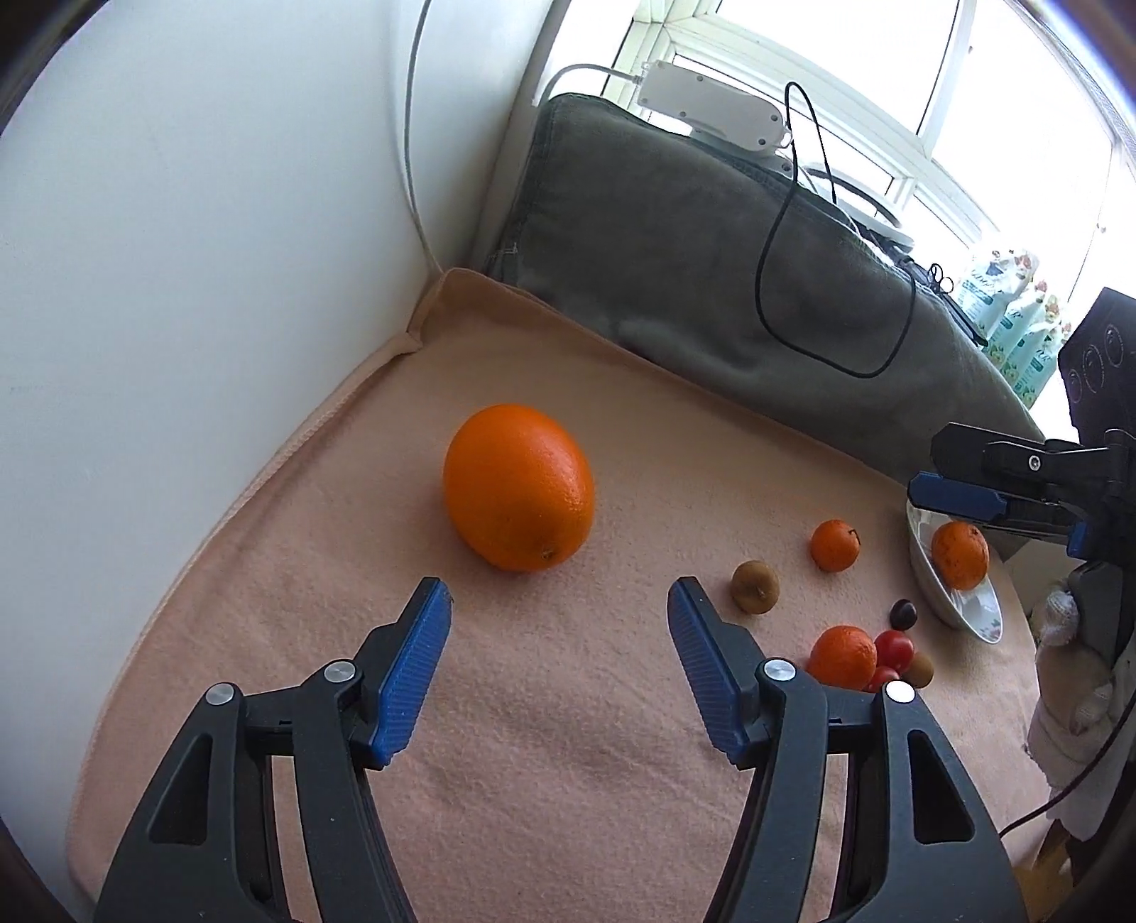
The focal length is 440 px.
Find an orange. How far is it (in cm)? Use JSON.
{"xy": [518, 488], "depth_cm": 16.2}
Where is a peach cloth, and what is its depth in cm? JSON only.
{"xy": [561, 783], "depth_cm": 12.7}
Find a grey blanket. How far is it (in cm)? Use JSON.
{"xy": [637, 228], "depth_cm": 29.2}
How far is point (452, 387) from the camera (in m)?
0.263
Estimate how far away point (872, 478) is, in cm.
35.8
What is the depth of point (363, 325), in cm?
21.7
